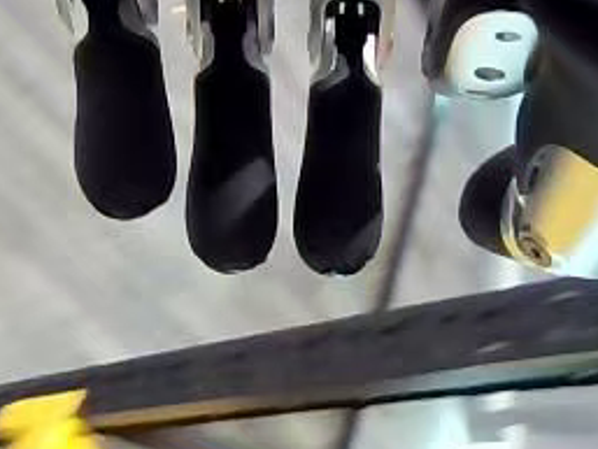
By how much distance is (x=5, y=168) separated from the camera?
867 millimetres

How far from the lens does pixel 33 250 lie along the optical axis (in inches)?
34.53

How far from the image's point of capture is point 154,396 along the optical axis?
405 millimetres

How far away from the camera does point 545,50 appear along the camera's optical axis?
0.080 m

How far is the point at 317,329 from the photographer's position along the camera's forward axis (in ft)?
1.230

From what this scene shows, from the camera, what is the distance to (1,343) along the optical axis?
2.704ft

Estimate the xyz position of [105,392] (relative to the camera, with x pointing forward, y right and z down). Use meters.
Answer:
(0.440, -0.109, 0.094)

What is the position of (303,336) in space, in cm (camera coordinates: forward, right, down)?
(37.8, 0.3, 5.7)

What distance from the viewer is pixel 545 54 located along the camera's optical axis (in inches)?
3.25

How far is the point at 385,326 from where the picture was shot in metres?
0.347

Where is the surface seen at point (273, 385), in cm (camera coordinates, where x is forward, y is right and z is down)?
(35.5, -1.1, 7.6)

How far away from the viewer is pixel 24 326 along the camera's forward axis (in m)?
0.852
